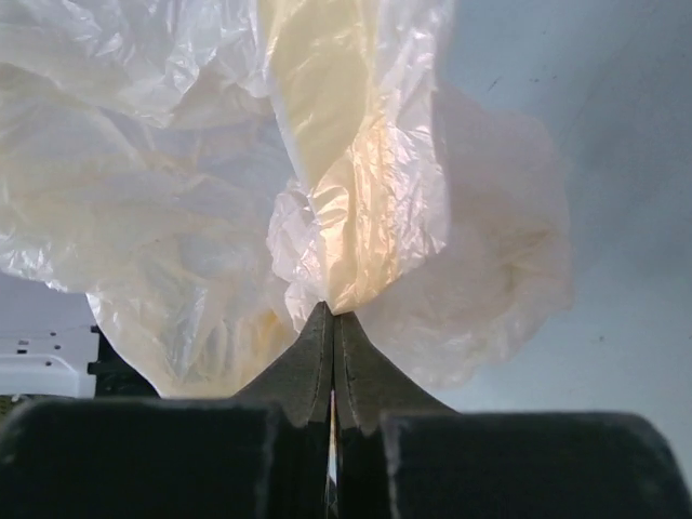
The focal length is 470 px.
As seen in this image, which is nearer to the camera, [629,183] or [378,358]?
[378,358]

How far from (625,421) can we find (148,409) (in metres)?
0.03

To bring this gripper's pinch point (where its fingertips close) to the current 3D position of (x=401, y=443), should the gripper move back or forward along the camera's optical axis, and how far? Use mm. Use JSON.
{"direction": "back", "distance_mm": 116}

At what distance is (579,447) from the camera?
3.2cm

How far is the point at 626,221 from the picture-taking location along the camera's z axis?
39.3cm

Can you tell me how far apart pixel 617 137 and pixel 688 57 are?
95mm

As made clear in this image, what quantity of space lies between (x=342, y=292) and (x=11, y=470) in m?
0.11

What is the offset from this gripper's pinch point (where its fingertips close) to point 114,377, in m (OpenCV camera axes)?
(-0.226, 0.101, 0.307)

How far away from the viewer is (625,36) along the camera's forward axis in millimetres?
471

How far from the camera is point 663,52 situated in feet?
1.45

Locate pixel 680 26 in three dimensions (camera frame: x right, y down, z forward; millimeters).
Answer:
(316, -221, 442)

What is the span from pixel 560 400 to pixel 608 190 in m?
0.19

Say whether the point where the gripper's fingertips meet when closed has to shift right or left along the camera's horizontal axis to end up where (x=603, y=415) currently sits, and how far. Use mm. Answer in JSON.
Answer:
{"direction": "right", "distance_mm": 23}

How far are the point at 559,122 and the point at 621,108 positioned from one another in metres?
0.05

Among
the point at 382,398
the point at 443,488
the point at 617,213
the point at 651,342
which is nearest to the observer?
the point at 443,488

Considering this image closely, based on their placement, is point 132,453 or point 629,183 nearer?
point 132,453

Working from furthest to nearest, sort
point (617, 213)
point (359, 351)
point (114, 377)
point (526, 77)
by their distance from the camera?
point (526, 77) > point (114, 377) > point (617, 213) > point (359, 351)

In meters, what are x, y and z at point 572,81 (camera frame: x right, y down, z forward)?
(0.234, -0.184, 0.484)

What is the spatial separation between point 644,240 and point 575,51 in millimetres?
238

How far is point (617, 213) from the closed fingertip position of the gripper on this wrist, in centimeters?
34.8

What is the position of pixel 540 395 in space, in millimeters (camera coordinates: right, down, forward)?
(154, 108, 372)

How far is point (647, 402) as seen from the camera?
33.1cm

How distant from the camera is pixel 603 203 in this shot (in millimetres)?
410

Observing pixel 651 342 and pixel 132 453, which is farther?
pixel 651 342

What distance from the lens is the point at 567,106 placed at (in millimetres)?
474

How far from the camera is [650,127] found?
16.40 inches

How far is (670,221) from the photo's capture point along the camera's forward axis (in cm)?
37.4
